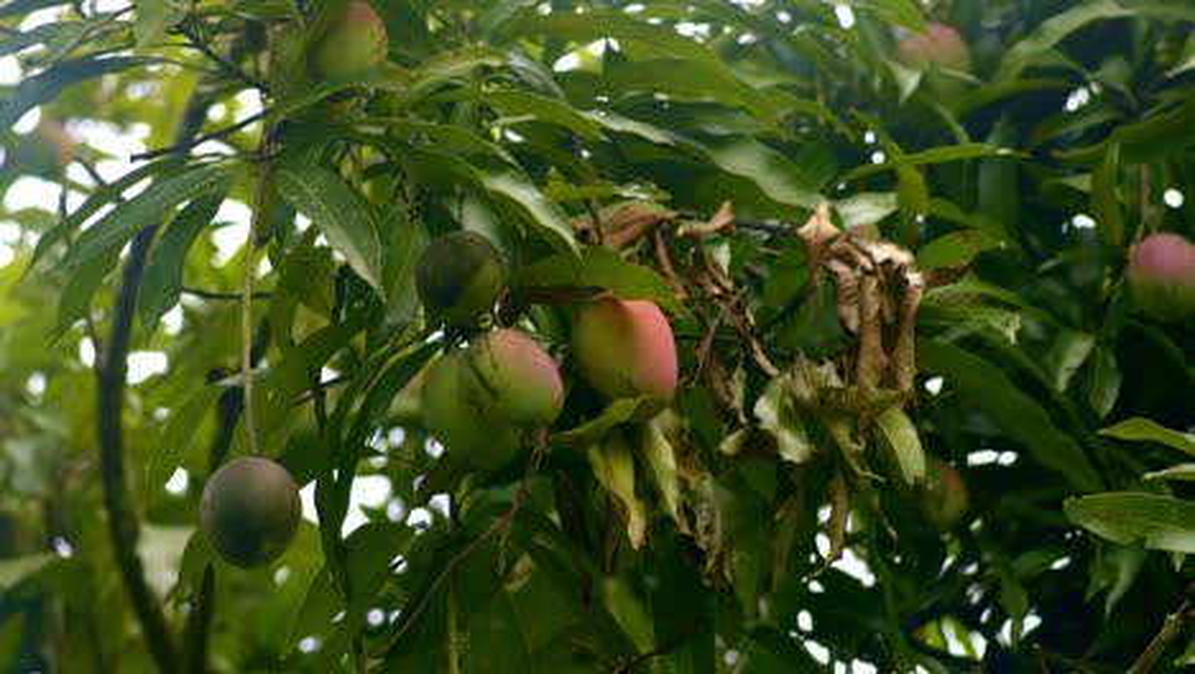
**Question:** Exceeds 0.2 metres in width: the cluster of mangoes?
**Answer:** no

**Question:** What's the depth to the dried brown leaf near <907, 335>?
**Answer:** approx. 2.25 metres

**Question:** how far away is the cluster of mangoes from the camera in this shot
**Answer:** approx. 2.13 metres

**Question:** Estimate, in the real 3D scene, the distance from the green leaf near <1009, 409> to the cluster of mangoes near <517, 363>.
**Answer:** approx. 0.50 metres

